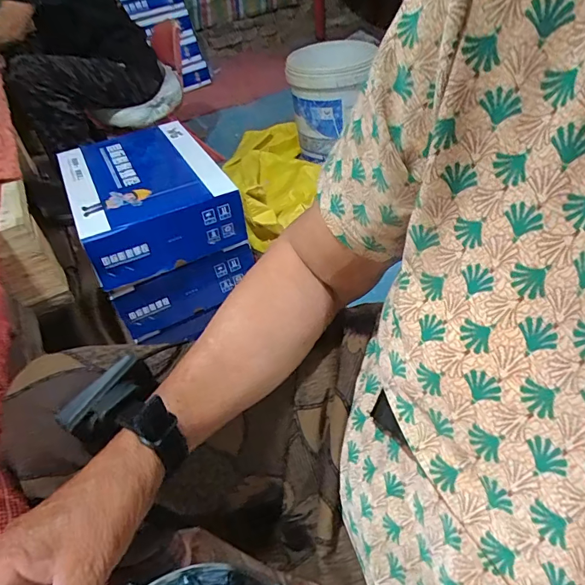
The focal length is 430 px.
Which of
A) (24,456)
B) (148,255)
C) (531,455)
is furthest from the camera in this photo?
(148,255)

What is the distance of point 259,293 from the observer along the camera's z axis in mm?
381

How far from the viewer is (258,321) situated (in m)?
0.369

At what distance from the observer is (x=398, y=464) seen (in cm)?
29.9

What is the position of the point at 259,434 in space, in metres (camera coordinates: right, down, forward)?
(-0.030, 0.130, 0.397)

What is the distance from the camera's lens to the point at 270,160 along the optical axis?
1549 millimetres

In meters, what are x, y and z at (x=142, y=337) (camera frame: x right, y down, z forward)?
(-0.307, 0.093, 0.888)

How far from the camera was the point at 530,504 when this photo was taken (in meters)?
0.211

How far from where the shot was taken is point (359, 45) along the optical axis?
1.435m

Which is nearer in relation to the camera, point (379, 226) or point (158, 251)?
point (379, 226)

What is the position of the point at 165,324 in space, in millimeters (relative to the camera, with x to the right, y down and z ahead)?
(-264, 67, 900)

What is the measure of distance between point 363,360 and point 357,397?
47 millimetres

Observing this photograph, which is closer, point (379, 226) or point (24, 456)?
point (379, 226)

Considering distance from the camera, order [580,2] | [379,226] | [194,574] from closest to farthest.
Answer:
[580,2] → [379,226] → [194,574]

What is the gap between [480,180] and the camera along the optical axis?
0.747ft

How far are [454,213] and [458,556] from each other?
7.65 inches

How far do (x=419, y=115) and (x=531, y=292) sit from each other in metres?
0.113

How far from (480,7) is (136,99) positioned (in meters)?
1.590

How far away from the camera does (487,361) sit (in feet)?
0.744

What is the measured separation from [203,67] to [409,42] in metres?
2.634

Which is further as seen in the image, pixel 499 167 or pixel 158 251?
pixel 158 251

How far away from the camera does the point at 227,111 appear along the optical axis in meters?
2.135

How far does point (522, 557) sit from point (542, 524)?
0.080 ft
